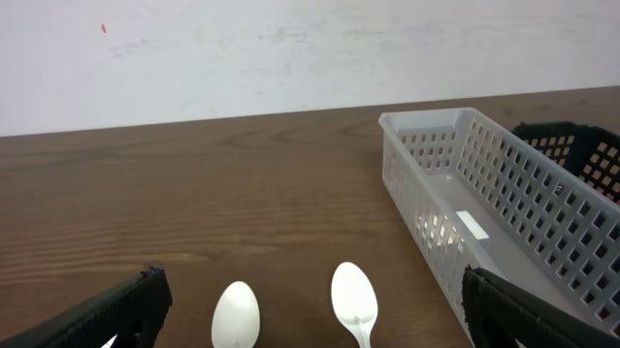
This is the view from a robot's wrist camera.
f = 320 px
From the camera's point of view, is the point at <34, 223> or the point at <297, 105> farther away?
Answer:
the point at <297, 105>
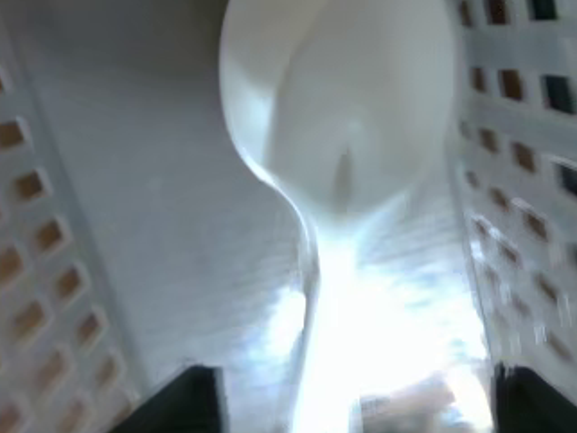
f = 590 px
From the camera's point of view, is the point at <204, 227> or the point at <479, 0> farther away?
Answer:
the point at <204, 227>
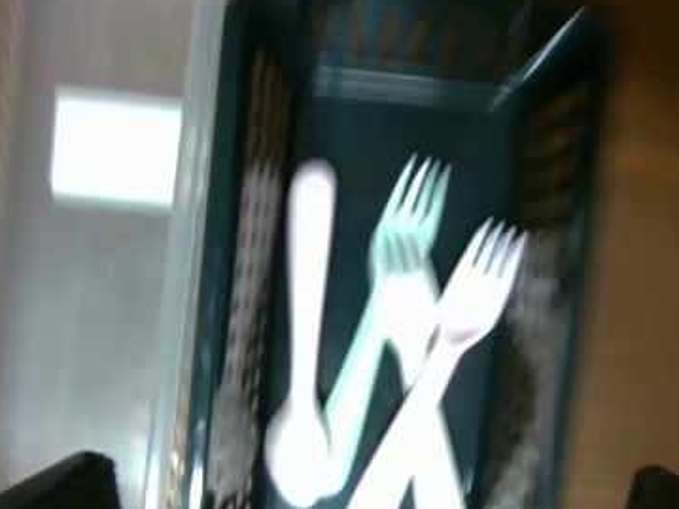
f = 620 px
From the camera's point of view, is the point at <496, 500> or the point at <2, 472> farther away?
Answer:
the point at <2, 472>
